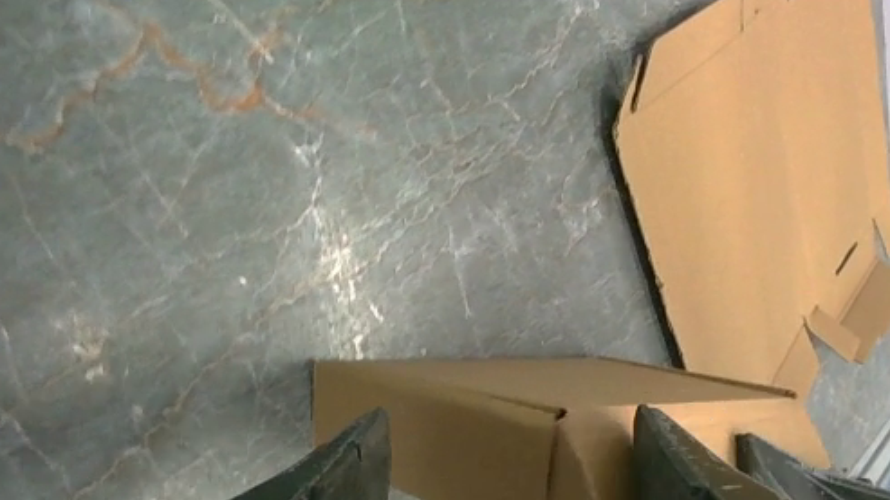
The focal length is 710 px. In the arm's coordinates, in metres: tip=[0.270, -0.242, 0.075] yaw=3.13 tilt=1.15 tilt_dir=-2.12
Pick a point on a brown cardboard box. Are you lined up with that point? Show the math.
Brown cardboard box: pixel (517, 446)
Spot straight below the gripper: (507, 428)
Offset right in the image ≈ 0.001 m
Offset up in the image ≈ -0.004 m
Image right, in the arm's axes = (cos(yaw), sin(yaw)) = (cos(3.13), sin(3.13)) = (-1.000, 0.012)
Image up, in the arm's axes = (-sin(yaw), cos(yaw)) = (-0.012, -1.000)
Move = offset right * image right + offset up * image up = 0.001 * (-1.000, 0.012) + (-0.004) * (-0.012, -1.000) = (-0.001, 0.004) m
Goal = tip + move = (0.270, -0.242) + (-0.001, 0.004) = (0.269, -0.238) m
Distance to move = sqrt((-0.001)^2 + 0.004^2) = 0.004 m
Lined up (within 0.02 m)? 0.004 < 0.02, so yes
